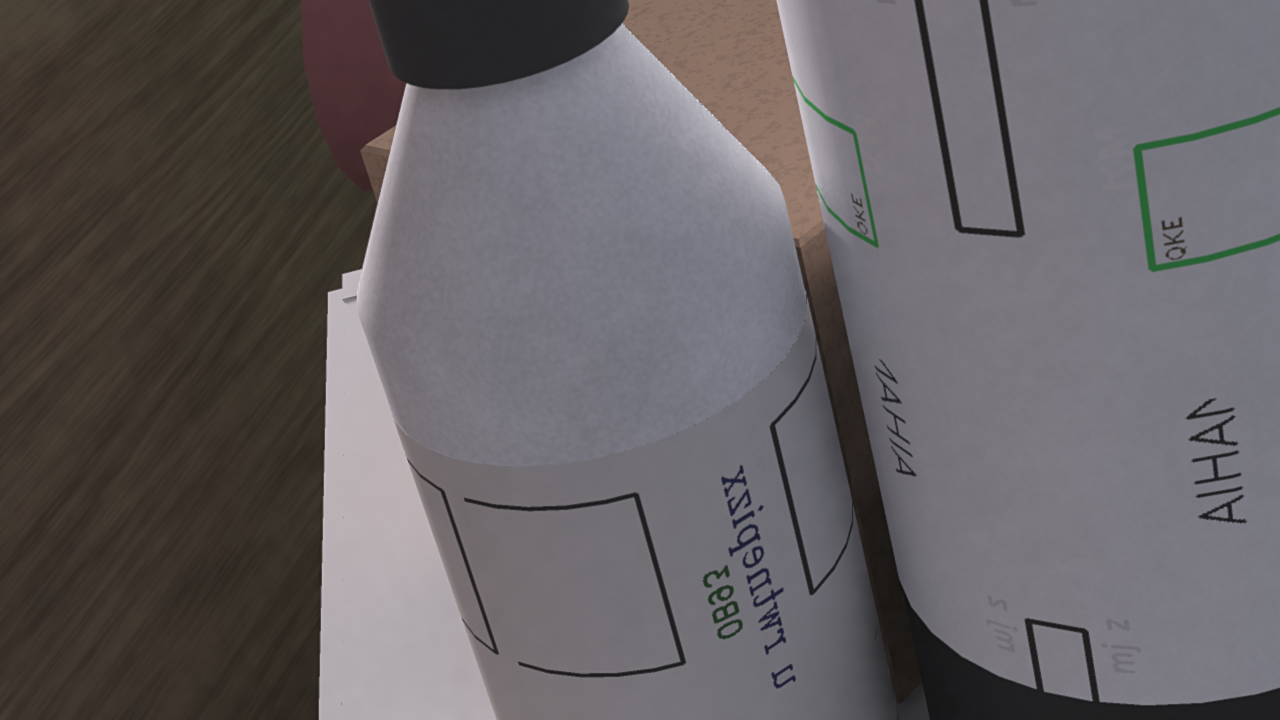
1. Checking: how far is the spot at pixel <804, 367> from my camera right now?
281 mm
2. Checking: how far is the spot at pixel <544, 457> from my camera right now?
267 mm
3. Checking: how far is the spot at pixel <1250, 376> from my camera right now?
247 mm
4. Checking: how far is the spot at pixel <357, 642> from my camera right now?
390 mm
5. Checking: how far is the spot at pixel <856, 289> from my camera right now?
269 mm
